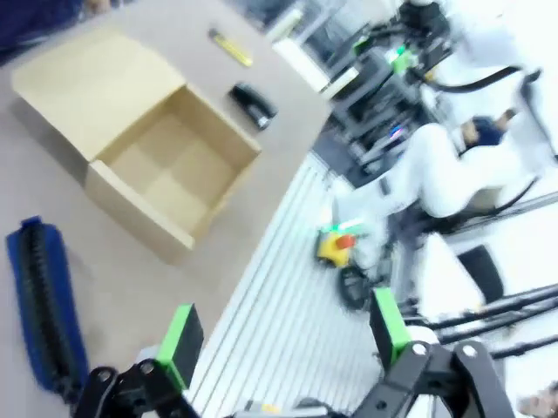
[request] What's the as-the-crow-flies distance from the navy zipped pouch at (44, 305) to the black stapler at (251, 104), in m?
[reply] Somewhere around 0.571 m.
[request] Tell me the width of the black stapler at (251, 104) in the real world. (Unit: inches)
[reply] I'd put it at 2.1 in.
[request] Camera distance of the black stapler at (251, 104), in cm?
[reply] That's 67.7 cm.
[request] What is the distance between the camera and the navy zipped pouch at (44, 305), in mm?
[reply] 255 mm or so.
